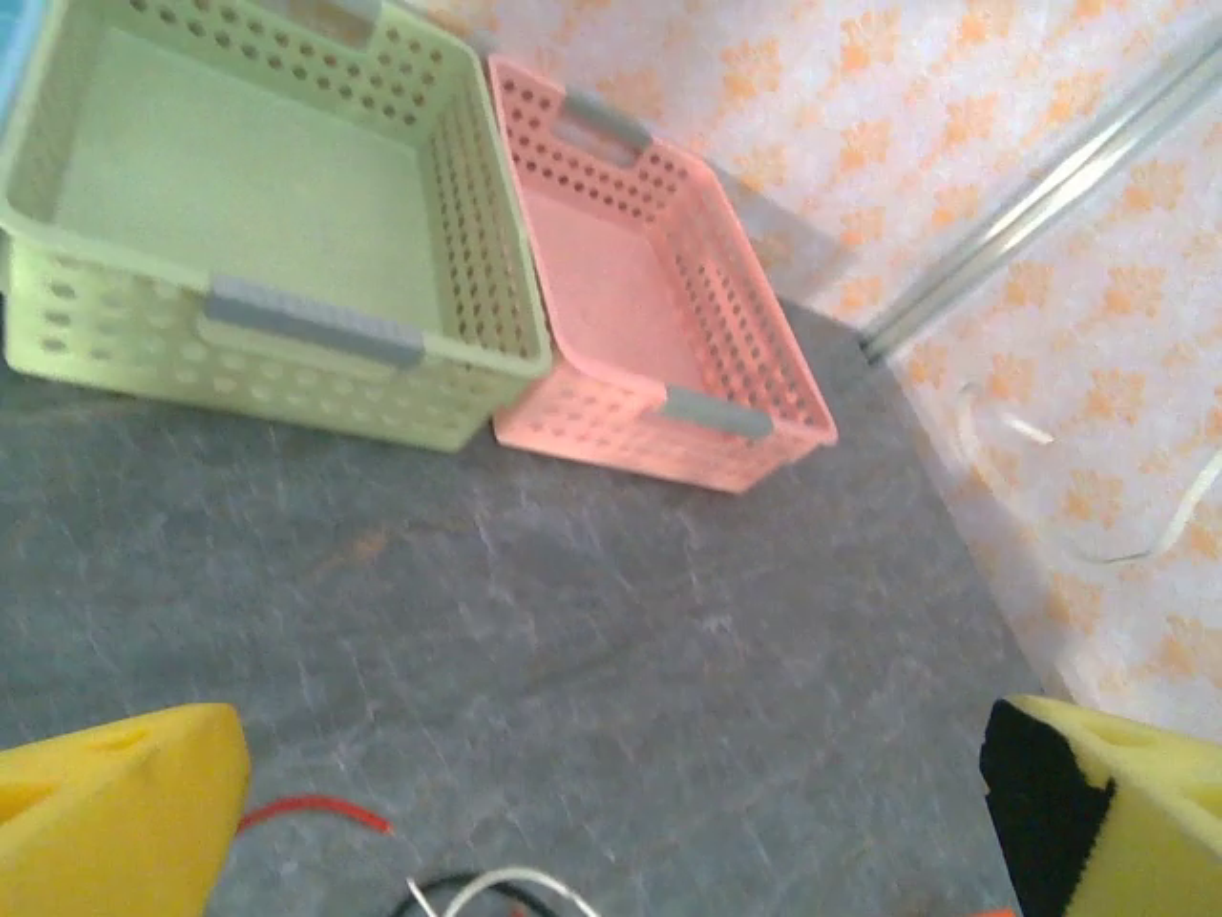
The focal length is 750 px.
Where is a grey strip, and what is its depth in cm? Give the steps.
Location: (243, 304)
Opposite edges: (211, 296), (423, 348)
Size in the image = sqrt((423 - 211)**2 + (348 - 296)**2) = 218 px
Physical size ~ 7.7 cm
Depth = focal length * physical size / size in the image = 750 * 7.7 / 218 = 26.5 cm
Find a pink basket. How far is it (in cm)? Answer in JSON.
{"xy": [722, 358], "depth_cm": 56.0}
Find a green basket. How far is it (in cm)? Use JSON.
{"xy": [260, 218], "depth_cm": 40.6}
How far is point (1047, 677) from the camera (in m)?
0.67
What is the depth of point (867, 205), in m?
0.71
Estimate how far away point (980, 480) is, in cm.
74.9
